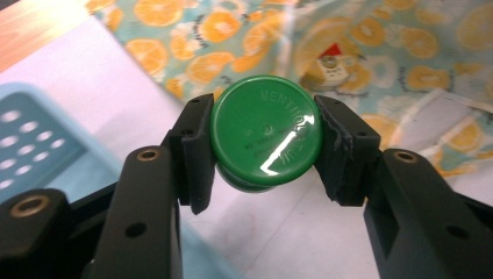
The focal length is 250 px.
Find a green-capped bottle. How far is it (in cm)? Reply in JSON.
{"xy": [266, 138], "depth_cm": 8.0}
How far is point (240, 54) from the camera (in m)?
0.278
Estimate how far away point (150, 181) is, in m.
0.063
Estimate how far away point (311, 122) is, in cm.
8.3
